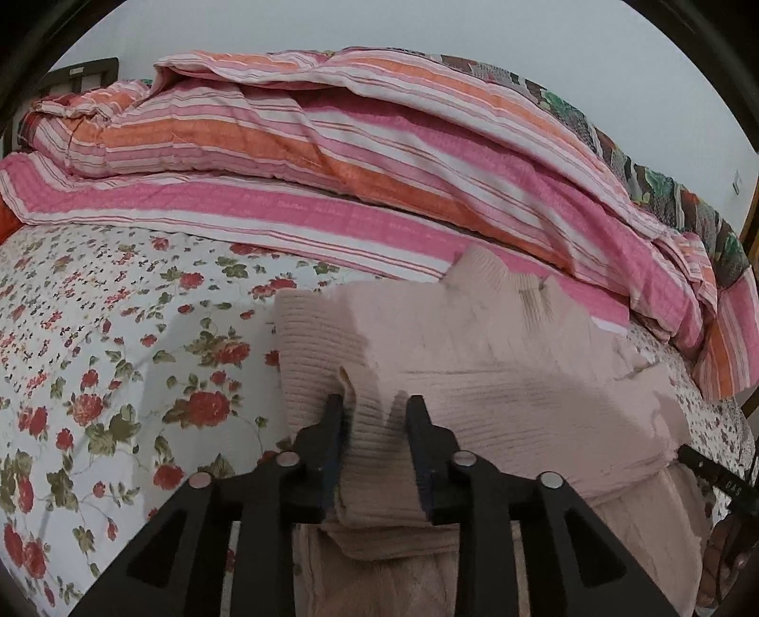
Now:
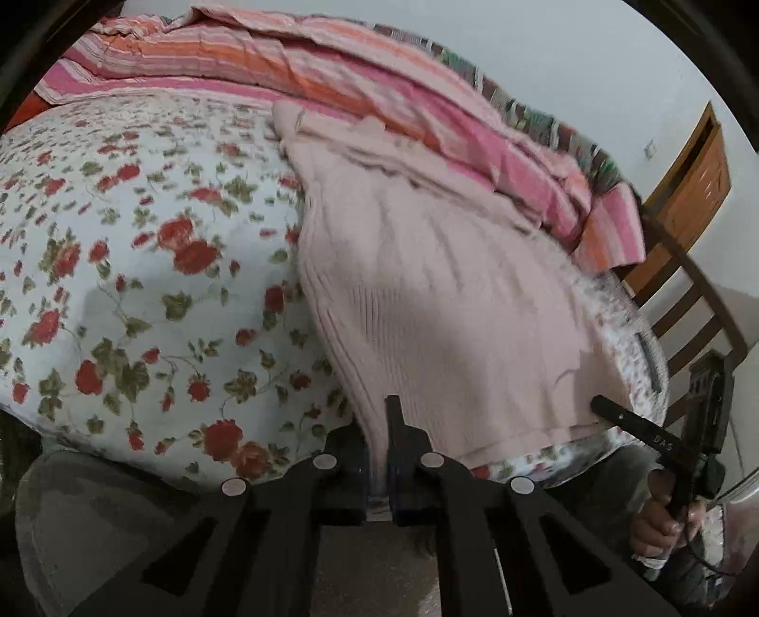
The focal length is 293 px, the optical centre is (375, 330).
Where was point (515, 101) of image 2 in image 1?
[630, 161]
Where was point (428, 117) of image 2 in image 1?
[558, 224]
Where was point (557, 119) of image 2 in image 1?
[676, 182]
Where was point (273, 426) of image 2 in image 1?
out of view
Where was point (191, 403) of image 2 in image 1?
out of view
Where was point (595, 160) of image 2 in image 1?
[719, 237]
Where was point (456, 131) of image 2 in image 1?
[596, 244]
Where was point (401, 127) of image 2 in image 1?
[518, 243]
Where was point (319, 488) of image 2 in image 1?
on the gripper
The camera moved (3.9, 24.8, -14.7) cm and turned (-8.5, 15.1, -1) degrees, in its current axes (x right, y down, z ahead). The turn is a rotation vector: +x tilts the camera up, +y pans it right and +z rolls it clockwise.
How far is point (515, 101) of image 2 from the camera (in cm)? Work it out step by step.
In image 1: (630, 161)
Lens distortion: too large to triangulate
Estimated depth ≈ 56.1 cm
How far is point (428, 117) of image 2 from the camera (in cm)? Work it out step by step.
In image 1: (558, 224)
Lens distortion: too large to triangulate
Estimated depth ≈ 45.1 cm
